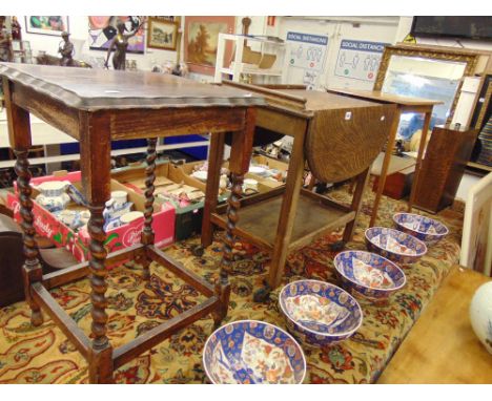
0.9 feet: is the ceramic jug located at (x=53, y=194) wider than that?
no

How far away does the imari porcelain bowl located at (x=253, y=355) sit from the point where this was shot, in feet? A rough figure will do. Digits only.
4

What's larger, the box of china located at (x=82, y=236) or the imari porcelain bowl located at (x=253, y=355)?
box of china

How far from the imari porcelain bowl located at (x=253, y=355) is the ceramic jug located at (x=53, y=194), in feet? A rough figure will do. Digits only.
3

